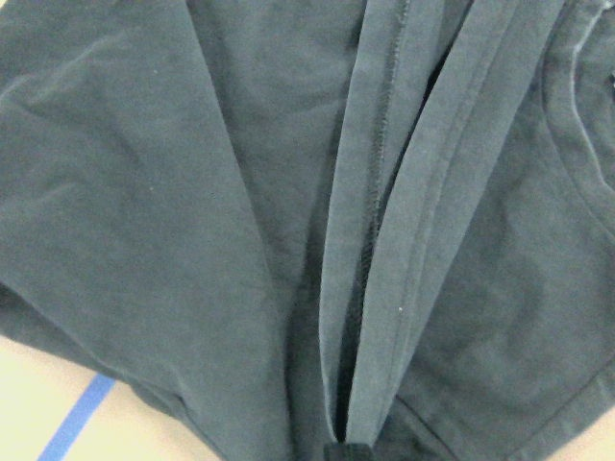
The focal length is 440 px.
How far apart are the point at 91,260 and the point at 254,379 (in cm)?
8.8

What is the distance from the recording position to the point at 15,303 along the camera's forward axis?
191mm

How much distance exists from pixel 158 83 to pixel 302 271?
0.394 ft

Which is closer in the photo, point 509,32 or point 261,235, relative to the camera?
point 261,235

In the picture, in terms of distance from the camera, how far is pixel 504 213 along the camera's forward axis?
0.213m

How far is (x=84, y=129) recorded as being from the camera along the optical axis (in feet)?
0.720

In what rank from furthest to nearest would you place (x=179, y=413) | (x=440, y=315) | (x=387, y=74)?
(x=387, y=74)
(x=440, y=315)
(x=179, y=413)

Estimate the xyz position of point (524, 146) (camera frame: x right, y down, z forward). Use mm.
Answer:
(108, -41, 223)

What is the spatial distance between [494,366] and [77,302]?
179 millimetres

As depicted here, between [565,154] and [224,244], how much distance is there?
172mm

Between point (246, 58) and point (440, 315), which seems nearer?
point (440, 315)

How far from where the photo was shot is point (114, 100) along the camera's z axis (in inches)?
8.79

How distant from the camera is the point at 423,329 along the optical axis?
7.79 inches

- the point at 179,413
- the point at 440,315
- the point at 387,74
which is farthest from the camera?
the point at 387,74

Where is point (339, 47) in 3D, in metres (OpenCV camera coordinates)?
(0.017, -0.097, 0.238)

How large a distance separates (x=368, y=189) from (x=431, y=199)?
0.029 metres

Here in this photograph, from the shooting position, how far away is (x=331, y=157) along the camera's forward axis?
0.221 m

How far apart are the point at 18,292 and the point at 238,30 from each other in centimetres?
16.7

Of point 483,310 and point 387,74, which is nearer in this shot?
point 483,310

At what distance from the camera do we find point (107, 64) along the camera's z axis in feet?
0.758

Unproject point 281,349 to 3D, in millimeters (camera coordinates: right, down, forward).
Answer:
(-12, 51, 189)

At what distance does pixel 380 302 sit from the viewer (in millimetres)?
175

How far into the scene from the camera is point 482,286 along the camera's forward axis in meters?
0.204
